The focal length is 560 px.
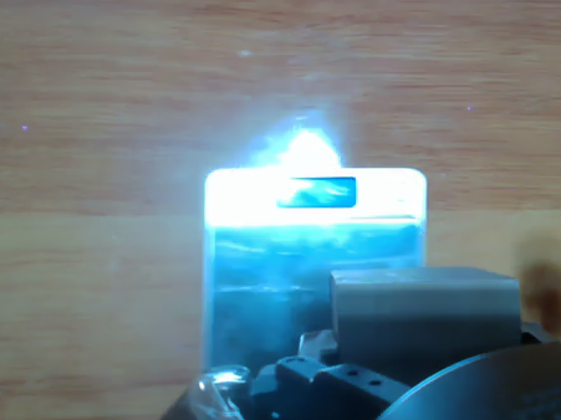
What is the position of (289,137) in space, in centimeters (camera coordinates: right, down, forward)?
(0.5, -3.7, 28.9)

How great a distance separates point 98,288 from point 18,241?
4.7cm

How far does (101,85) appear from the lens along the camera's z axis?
0.294 meters

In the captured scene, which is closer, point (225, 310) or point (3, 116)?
point (225, 310)

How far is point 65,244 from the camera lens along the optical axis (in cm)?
29.1

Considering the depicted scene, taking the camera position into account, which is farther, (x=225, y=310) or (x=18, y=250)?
(x=18, y=250)

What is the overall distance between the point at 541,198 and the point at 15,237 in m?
0.268

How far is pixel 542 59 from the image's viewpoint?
0.287m

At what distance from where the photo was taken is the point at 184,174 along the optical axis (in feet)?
0.953

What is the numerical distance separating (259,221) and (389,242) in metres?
0.065

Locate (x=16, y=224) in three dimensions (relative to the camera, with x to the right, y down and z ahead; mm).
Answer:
(-131, 7, 292)

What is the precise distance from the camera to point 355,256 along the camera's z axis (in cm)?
27.2

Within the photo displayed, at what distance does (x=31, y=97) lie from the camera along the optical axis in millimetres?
295

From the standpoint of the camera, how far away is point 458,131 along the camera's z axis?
0.941 feet

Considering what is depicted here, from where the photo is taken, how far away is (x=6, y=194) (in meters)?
0.293

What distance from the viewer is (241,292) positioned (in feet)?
0.891

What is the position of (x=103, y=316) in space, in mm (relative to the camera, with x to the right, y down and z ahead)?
(-88, 53, 288)

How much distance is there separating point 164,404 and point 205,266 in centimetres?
7.1

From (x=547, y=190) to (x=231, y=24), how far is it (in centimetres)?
18.5
